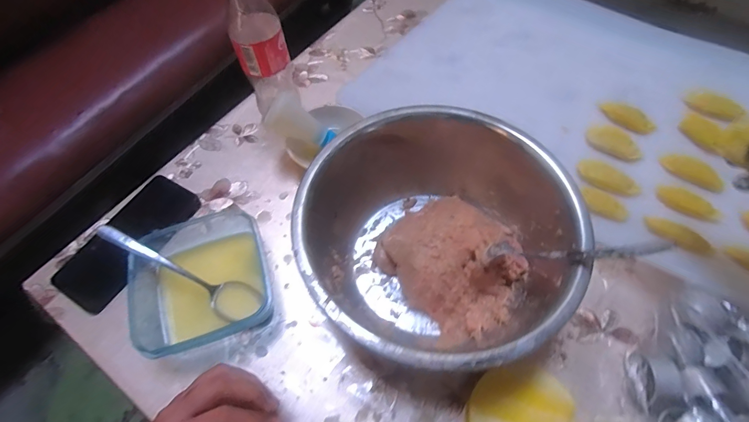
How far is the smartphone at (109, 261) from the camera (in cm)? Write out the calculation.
Edge pixels: (182, 186), (72, 301)
True size parallel to the image plane ~ 18.9 cm
Size in the image = sqrt((182 - 72)**2 + (301 - 186)**2) = 159 px
Focal length ~ 360 px
Distance = focal length * true size / size in the image = 360 * 18.9 / 159 = 42.8 cm
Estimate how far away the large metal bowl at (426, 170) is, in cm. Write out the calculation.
Edge pixels: (289, 233), (594, 233)
True size parallel to the image plane ~ 30.4 cm
Size in the image = 594 - 289 = 305 px
Distance = focal length * true size / size in the image = 360 * 30.4 / 305 = 35.9 cm
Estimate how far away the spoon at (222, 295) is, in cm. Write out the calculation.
Edge pixels: (97, 235), (262, 305)
True size parallel to the image plane ~ 18.7 cm
Size in the image = sqrt((262 - 97)**2 + (305 - 235)**2) = 179 px
Distance = focal length * true size / size in the image = 360 * 18.7 / 179 = 37.6 cm
